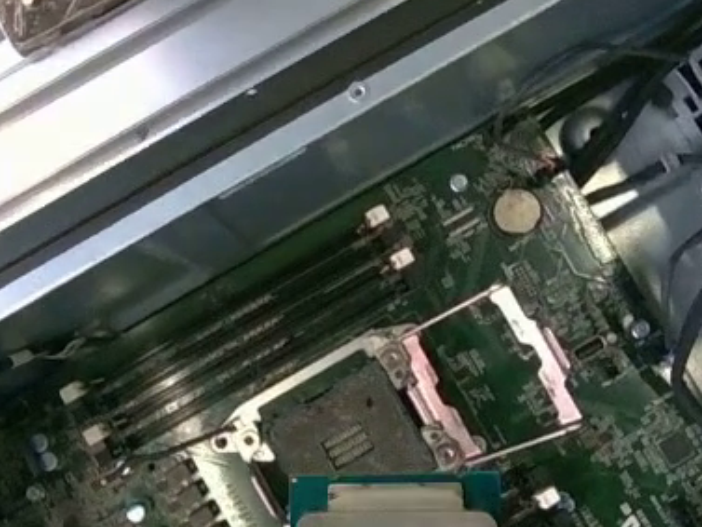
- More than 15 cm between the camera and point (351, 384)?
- yep
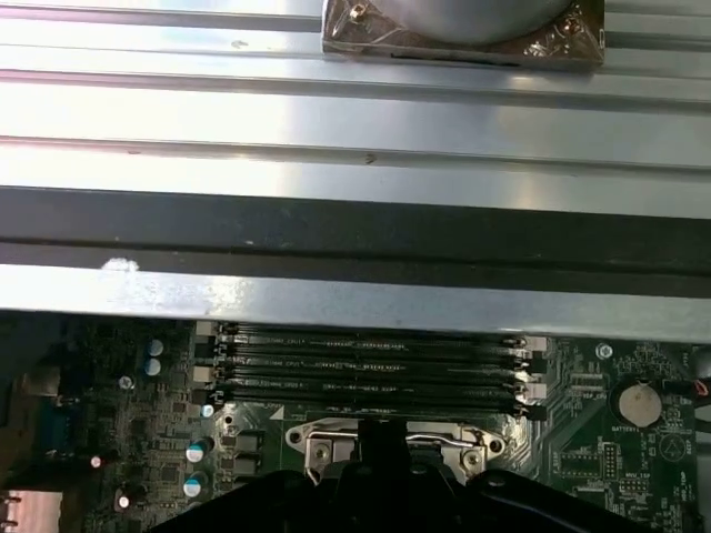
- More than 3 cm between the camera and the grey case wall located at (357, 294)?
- yep
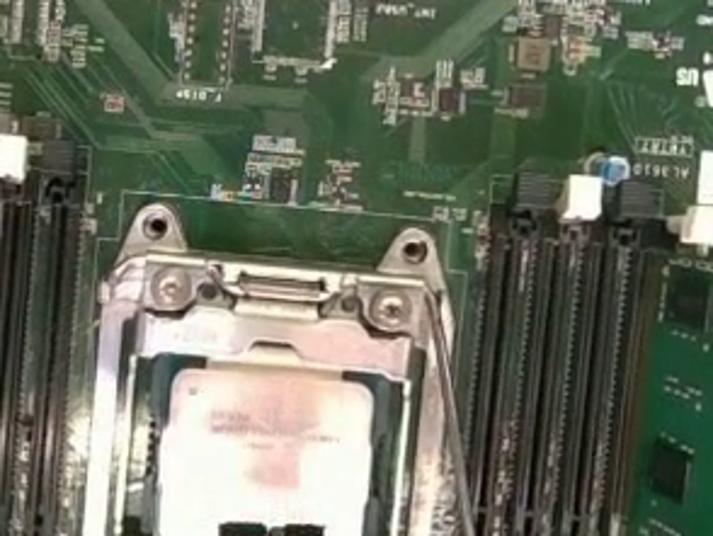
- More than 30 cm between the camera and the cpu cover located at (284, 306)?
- nope
